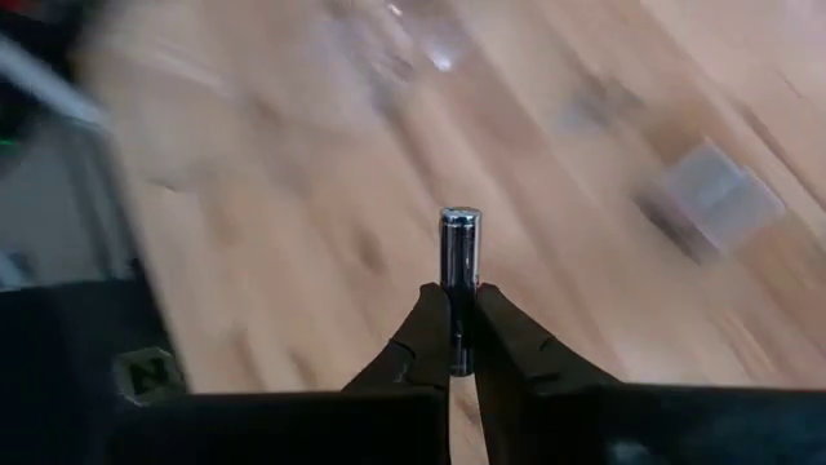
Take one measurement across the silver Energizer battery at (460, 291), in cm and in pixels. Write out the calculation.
Actual span: about 3.8 cm
Edges: (460, 208), (460, 375)
Apparent span = 375 - 208 = 167 px
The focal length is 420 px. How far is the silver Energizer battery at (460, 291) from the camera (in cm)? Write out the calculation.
Distance from the camera = focal length * actual span / apparent span = 420 * 3.8 / 167 = 9.6 cm
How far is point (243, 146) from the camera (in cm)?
38.4
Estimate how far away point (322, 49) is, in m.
0.347
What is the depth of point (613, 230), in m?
0.247
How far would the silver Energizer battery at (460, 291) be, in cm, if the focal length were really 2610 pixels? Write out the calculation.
Distance from the camera = focal length * actual span / apparent span = 2610 * 3.8 / 167 = 59.4 cm
